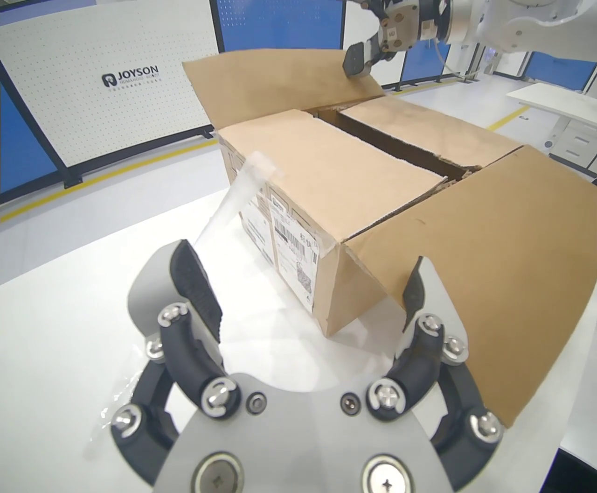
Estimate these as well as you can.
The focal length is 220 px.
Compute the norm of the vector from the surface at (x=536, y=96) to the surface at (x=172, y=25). 253.9 centimeters
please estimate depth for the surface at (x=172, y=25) 157.9 centimeters
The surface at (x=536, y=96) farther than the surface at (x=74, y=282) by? 80.4 centimeters
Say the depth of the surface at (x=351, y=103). 35.0 centimeters
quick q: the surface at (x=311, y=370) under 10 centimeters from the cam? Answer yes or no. No
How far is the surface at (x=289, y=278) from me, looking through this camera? 27.2 centimeters
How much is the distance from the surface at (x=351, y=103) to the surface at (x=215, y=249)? 31.9 centimeters
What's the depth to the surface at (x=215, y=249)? 35.8 centimeters
